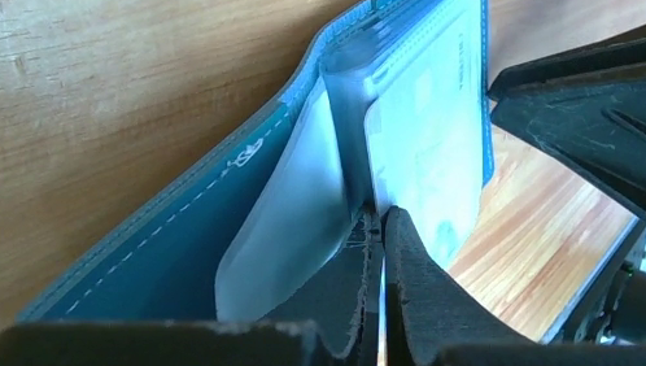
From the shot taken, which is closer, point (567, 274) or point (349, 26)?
point (349, 26)

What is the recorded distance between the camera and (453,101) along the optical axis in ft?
0.536

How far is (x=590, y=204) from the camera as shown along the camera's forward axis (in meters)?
0.369

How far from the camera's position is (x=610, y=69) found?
17.0 centimetres

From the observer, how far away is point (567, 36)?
25.3cm

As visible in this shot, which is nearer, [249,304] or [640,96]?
[249,304]

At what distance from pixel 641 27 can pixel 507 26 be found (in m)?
0.047

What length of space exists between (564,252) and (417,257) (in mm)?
285

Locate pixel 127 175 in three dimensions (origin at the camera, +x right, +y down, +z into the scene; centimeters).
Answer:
(-3.6, -0.2, 11.0)

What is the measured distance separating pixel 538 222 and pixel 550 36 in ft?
0.349

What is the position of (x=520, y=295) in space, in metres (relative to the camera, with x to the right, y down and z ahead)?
(0.111, 0.063, 0.308)

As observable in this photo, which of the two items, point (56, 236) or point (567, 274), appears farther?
point (567, 274)

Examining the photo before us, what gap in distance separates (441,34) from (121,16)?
0.083 meters

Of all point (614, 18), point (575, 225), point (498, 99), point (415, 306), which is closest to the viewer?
point (415, 306)

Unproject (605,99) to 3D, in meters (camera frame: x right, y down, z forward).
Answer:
(0.091, -0.027, 0.171)

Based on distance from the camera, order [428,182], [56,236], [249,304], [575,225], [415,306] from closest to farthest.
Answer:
[415,306] → [56,236] → [249,304] → [428,182] → [575,225]

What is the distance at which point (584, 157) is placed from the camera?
187 mm

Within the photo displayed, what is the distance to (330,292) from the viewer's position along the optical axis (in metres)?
0.090

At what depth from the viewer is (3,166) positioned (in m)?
0.094

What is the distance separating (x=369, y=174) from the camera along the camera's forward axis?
13.6cm

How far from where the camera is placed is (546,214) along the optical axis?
303 millimetres

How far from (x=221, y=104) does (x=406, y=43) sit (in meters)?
0.047

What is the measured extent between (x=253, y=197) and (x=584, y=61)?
0.415 ft
